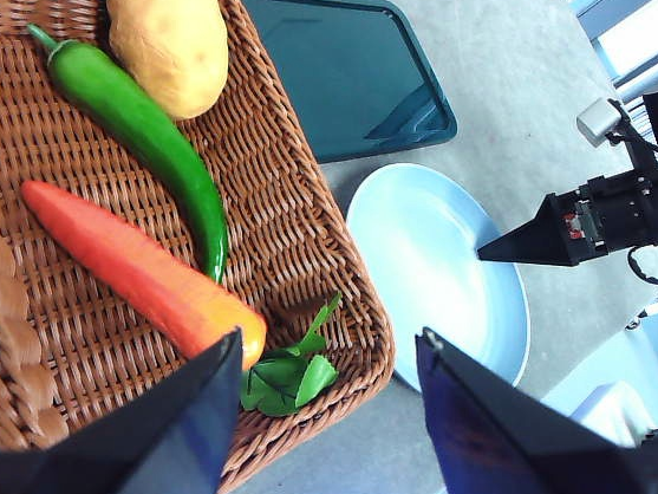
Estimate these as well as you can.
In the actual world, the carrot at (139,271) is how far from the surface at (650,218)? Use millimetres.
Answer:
It comes to 345 millimetres.
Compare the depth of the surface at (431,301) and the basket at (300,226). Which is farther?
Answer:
The surface at (431,301) is deeper.
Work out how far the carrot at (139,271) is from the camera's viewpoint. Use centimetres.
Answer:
The camera is 26.1 centimetres from the carrot at (139,271).
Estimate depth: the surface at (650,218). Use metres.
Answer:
That's 0.384 metres.
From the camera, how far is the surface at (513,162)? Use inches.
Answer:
24.3 inches or so.
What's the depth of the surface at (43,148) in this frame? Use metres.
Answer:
It's 0.286 metres away.
